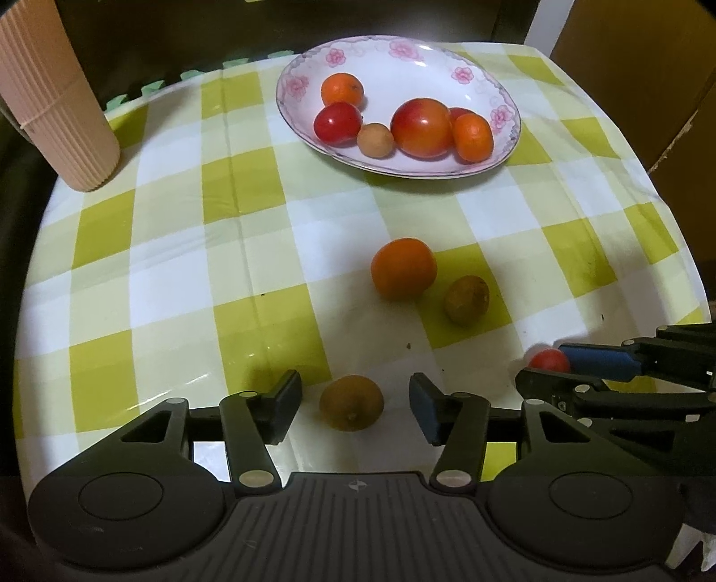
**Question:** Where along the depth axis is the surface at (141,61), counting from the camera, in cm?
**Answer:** 21.9

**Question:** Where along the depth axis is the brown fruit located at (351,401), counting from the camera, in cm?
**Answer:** 15.2

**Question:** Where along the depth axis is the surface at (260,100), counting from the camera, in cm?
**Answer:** 24.1

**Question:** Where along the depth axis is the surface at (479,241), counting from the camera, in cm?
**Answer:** 20.8

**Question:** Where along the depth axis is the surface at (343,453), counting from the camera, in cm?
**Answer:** 15.9

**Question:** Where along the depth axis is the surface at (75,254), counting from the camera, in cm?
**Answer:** 18.2

